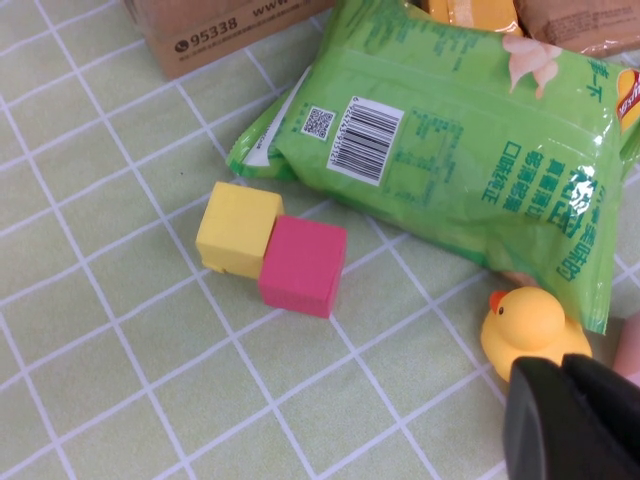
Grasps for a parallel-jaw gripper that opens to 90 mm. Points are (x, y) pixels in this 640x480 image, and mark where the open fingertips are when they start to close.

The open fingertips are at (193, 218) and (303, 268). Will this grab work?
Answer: No

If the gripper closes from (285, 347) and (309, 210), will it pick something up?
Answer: Yes

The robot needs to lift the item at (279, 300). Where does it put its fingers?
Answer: [[252, 320], [295, 203]]

